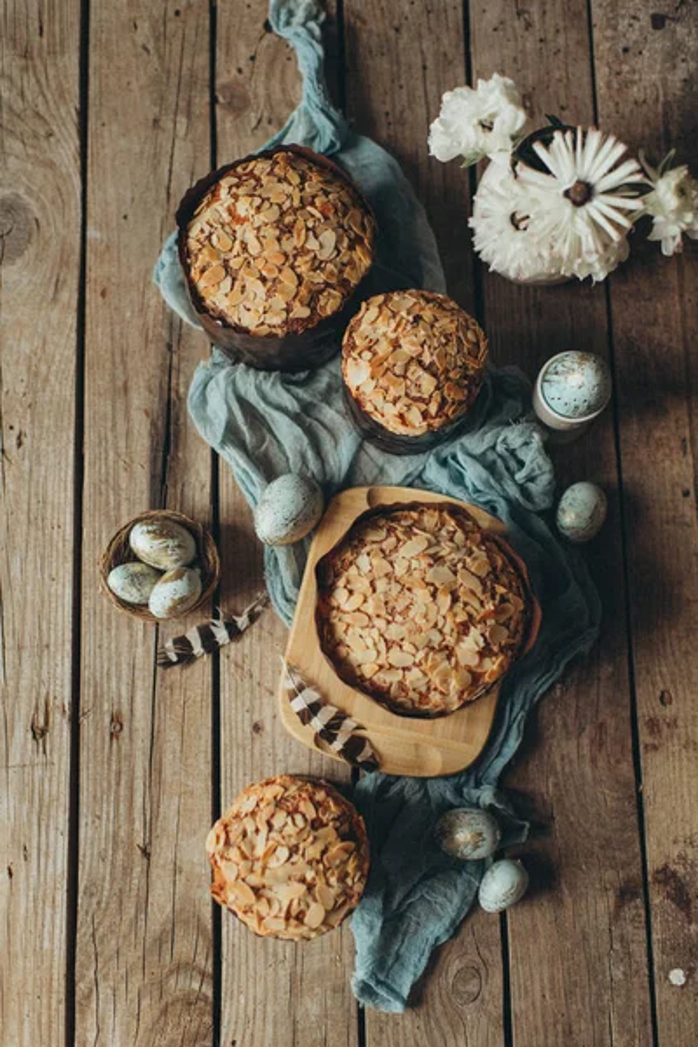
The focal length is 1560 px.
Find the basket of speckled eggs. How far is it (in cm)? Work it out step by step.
Position in the image: (159, 566)
Edge pixels: (102, 587), (215, 547)
Span in pixels = √((215 - 102)² + (587 - 547)²) = 120 px
True span ≈ 9.0 cm
Distance from the camera = focal length · true span / span in pixels = 1560 · 9.0 / 120 = 117.0 cm
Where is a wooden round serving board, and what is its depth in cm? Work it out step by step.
Position in the image: (374, 718)
Edge pixels: (335, 498), (412, 773)
Span in pixels = √((412 - 335)² + (773 - 498)²) = 286 px
True span ≈ 21.4 cm
Distance from the camera = focal length · true span / span in pixels = 1560 · 21.4 / 286 = 116.7 cm
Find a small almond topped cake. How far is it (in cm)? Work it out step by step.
Position in the image: (421, 608)
Edge pixels: (320, 564), (520, 650)
Span in pixels = √((520 - 320)² + (650 - 564)²) = 218 px
True span ≈ 15.7 cm
Distance from the camera = focal length · true span / span in pixels = 1560 · 15.7 / 218 = 112.3 cm
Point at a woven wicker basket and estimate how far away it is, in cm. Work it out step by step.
Position in the image: (130, 555)
Edge pixels: (100, 571), (217, 550)
Span in pixels = √((217 - 100)² + (571 - 550)²) = 119 px
True span ≈ 9.0 cm
Distance from the camera = focal length · true span / span in pixels = 1560 · 9.0 / 119 = 118.0 cm
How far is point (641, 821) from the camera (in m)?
1.228
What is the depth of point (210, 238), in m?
1.141
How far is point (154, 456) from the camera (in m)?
1.251
